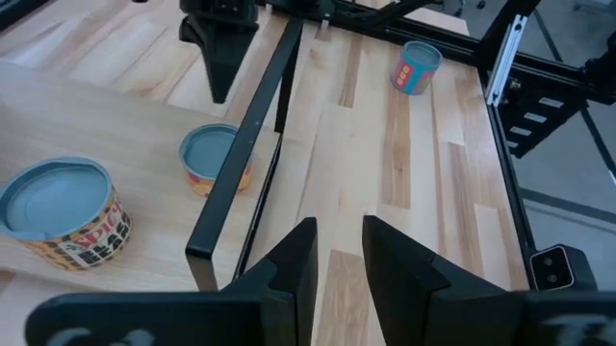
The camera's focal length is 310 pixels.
### Would you say the can near (64, 216) is less than 10 cm from the gripper's fingertips?
No.

